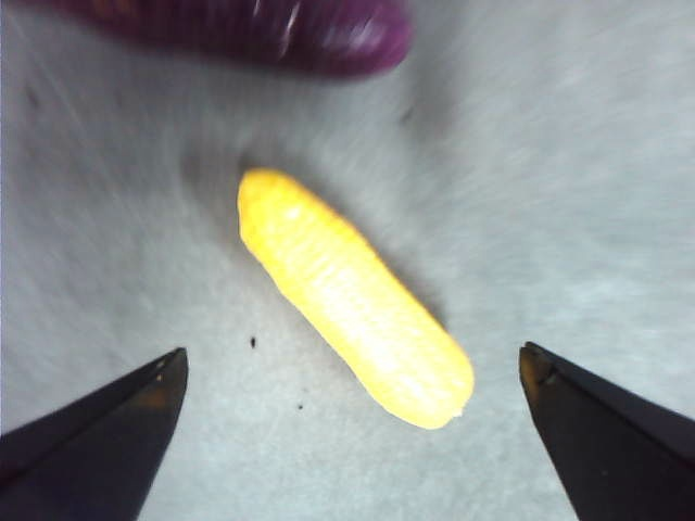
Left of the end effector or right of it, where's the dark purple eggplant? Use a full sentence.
In the photo, the dark purple eggplant is found to the left of the gripper.
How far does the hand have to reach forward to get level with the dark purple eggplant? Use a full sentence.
The forward distance from the fingertips along the gripper's axis to the dark purple eggplant is 8.6 cm.
